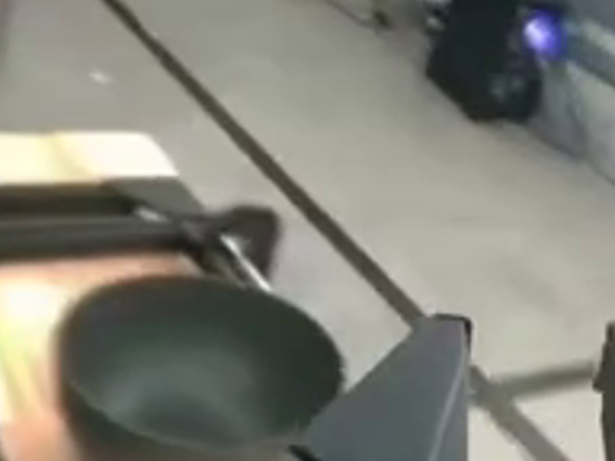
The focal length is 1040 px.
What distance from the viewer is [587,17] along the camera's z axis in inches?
138.47

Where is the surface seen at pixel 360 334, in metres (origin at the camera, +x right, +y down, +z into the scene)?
(0.119, 0.222, 2.269)

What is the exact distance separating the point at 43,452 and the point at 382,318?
1.797 meters

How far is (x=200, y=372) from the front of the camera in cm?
61.1

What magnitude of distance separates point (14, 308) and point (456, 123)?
9.629 ft

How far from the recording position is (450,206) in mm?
2915

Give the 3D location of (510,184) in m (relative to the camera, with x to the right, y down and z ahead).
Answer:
(0.622, -0.142, 3.146)

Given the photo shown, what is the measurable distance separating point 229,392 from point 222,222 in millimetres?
200

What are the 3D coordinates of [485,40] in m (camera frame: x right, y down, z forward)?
(0.630, -0.674, 3.645)

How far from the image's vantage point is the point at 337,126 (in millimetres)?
3257

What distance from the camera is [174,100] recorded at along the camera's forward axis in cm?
316.4

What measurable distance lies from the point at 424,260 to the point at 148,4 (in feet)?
5.914

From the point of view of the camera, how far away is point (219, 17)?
3.972 metres

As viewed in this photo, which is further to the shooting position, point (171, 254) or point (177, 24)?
point (177, 24)

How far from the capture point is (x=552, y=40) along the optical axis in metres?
3.597

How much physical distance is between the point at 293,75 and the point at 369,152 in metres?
0.594

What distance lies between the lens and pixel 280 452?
0.504 meters

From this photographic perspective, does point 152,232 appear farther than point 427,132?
No

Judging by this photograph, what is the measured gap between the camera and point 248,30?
3.899m

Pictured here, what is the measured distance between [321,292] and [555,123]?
1.689 m
